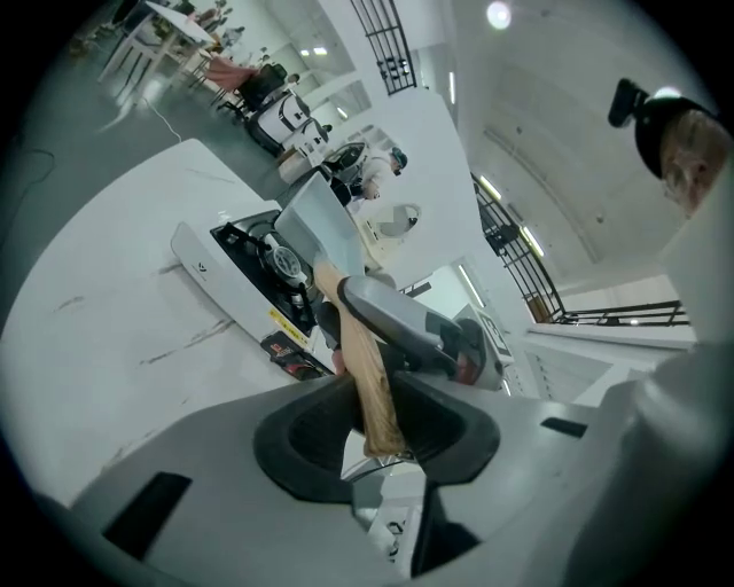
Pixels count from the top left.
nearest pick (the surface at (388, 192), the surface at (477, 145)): the surface at (388, 192)
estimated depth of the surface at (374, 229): 231 centimetres
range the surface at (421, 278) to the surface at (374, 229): 92 centimetres
